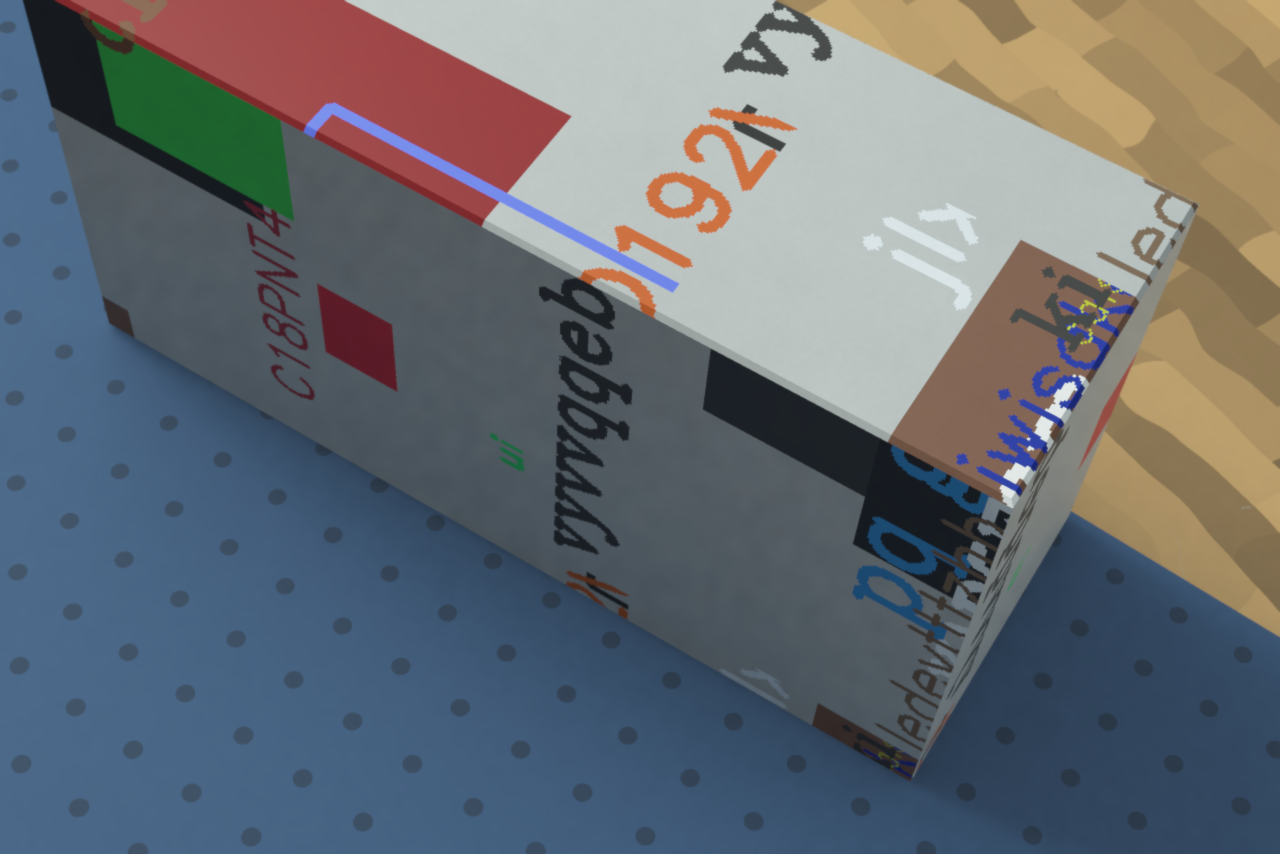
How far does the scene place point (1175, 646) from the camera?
0.391m

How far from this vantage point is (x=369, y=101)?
1.077ft

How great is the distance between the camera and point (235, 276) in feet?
1.222

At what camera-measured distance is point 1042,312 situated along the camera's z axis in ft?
1.029

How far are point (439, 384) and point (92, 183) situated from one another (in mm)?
71

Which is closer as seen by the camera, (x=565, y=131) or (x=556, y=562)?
(x=565, y=131)

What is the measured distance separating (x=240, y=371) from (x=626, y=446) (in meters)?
0.091

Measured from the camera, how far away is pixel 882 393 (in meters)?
0.305

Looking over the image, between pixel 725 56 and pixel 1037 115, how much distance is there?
138 mm

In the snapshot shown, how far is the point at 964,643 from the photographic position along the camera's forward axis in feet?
1.096

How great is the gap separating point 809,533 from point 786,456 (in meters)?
0.018

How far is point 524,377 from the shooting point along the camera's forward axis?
344mm

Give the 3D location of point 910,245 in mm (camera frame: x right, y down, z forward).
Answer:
(39, -26, 319)

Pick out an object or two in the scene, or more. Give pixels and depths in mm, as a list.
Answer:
- box (638, 303): 311 mm

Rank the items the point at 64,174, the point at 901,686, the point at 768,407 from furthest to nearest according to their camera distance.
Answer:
the point at 64,174
the point at 901,686
the point at 768,407

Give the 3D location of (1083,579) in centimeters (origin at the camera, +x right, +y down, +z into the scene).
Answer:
(7.9, 2.7, 39.7)

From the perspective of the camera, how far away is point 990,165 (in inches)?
12.89
